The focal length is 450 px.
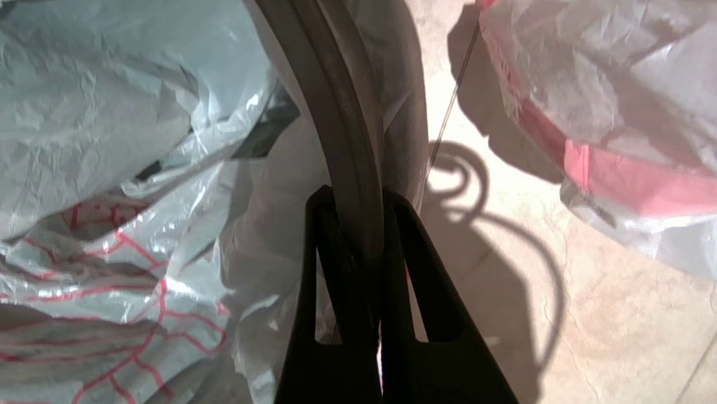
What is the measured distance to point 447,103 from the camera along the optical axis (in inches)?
14.59

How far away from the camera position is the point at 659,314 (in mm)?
418

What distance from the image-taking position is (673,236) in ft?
0.717

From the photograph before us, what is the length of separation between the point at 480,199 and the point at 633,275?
6.07 inches

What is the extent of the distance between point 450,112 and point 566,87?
18.9 centimetres

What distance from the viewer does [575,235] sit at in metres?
0.401

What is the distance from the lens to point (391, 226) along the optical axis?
0.101m

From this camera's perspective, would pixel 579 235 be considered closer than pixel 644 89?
No

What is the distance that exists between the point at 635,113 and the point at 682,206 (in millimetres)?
41

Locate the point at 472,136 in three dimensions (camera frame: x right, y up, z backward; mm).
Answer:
(92, 54, -378)

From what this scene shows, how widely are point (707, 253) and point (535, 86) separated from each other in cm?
11.7

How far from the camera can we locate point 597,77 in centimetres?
16.9

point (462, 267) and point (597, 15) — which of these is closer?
point (597, 15)

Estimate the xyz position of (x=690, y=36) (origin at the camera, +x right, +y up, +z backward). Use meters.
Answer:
(0.099, 0.049, -0.143)

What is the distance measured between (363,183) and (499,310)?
0.367 m

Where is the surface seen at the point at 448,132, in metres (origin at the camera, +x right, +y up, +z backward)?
(0.072, 0.057, -0.378)

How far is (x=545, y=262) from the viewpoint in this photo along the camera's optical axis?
16.04 inches

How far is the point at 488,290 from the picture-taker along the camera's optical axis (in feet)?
1.364

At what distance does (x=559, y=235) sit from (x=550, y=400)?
17.1 cm

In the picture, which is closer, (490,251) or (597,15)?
(597,15)

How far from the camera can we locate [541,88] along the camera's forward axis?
0.203 m
